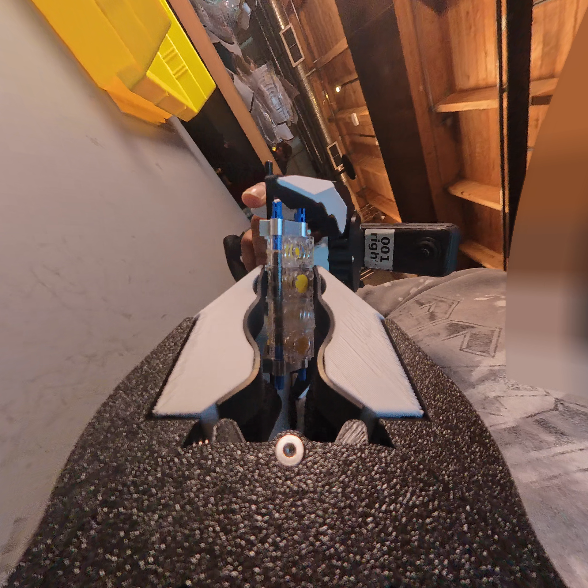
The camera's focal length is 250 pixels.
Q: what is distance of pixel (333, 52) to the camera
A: approx. 474 cm
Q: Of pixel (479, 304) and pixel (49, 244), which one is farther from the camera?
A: pixel (479, 304)
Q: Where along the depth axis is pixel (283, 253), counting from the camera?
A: approx. 12 cm
